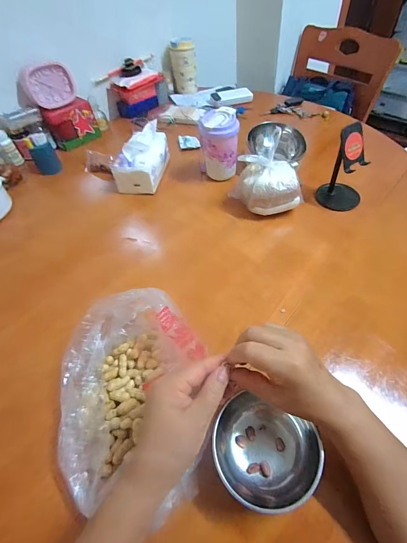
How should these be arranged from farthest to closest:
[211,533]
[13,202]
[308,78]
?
[308,78] → [13,202] → [211,533]

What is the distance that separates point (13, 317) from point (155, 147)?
467mm

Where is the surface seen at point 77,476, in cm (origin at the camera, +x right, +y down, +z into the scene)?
(-13.8, 22.8, 33.2)

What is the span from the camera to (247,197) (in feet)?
1.925

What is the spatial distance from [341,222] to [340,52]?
96.1 cm

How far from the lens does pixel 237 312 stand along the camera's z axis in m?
0.474

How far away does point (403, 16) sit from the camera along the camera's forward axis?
5.945 feet

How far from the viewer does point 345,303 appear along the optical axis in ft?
1.507

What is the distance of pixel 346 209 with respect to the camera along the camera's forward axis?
60.1 centimetres

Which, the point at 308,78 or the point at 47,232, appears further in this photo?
the point at 308,78

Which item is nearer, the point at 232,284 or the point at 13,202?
the point at 232,284

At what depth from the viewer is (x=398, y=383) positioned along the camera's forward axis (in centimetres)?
38.4

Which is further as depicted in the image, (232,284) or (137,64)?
(137,64)

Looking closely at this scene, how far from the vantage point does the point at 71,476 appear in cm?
32.9

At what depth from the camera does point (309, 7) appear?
1111mm

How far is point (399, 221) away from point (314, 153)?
1.532ft

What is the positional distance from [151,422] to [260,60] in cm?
143.3

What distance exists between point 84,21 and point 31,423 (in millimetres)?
1242

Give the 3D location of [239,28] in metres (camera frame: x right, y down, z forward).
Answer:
(0.157, -1.041, 1.178)

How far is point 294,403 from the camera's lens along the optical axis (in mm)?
273

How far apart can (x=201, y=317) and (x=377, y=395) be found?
27.8cm

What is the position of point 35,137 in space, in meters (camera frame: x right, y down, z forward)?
(-0.420, -0.340, 0.742)

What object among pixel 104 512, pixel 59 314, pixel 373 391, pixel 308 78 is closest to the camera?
pixel 104 512
